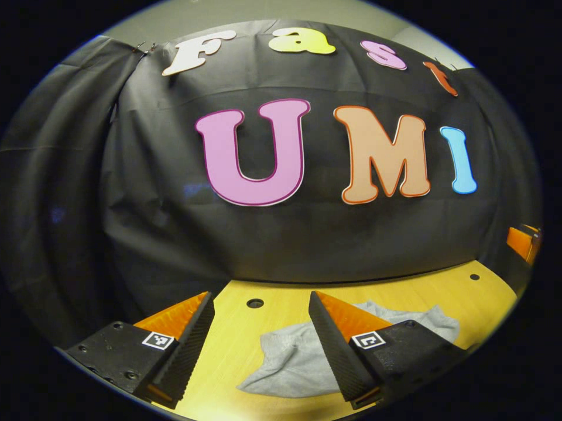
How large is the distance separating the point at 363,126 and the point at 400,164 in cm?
15.6

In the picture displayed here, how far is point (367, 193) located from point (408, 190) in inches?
5.64

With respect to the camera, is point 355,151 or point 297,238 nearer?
point 355,151

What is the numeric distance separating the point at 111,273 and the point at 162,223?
30.8 cm

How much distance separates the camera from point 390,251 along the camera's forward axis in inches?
18.85

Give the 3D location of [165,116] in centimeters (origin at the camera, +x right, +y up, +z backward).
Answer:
(-33.2, 32.3, -40.8)

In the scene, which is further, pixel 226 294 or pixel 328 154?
pixel 226 294

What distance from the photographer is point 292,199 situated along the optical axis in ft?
1.511

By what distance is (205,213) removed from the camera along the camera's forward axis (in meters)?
0.483

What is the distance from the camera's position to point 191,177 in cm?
45.8

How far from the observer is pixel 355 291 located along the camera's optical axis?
1.706ft

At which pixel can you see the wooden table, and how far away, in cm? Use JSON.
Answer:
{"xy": [252, 332], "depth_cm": 36.6}

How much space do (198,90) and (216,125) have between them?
165mm

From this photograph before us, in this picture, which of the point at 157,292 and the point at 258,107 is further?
the point at 157,292

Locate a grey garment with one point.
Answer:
(298,356)

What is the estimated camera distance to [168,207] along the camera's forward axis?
0.475 m

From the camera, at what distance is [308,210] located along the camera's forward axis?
468mm

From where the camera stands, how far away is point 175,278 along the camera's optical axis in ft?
1.697

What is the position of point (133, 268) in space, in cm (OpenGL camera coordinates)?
(-48.5, -21.9, -45.0)
